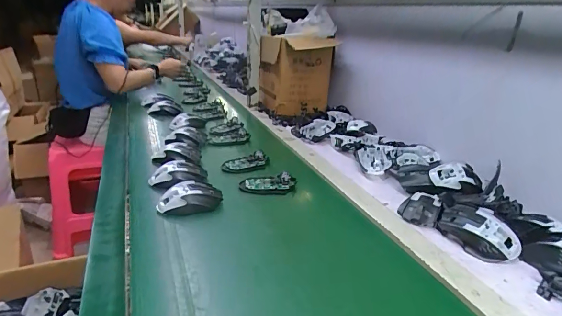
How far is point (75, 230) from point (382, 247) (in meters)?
1.474

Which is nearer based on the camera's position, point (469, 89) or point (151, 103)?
point (469, 89)

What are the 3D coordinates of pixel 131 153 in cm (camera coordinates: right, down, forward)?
(-39.6, -1.2, 97.0)

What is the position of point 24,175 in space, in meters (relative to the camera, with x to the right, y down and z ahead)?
(-1.318, 0.090, 1.880)

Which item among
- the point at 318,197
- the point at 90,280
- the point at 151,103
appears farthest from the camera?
the point at 151,103

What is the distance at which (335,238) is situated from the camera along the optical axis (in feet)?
1.949

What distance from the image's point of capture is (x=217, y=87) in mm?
1782

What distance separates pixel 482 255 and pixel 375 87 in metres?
0.686

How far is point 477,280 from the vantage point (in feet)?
1.700

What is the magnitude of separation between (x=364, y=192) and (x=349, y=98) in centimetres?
60.9

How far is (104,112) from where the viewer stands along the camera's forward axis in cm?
144.4

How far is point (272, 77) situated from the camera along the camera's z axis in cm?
125.2

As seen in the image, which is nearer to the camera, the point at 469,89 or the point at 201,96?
the point at 469,89

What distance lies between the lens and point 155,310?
1.494 ft

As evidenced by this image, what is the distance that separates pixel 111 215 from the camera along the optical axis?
2.043 feet

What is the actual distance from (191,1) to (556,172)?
2594 mm

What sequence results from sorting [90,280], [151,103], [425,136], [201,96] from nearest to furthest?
[90,280] → [425,136] → [151,103] → [201,96]

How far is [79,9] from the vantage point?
135.2 cm

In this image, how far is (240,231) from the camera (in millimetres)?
623

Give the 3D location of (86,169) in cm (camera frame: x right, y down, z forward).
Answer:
(-76.9, 4.5, 145.2)

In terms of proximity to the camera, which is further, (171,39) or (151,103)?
(171,39)

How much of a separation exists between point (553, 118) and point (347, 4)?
21.00 inches

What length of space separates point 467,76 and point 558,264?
0.513m
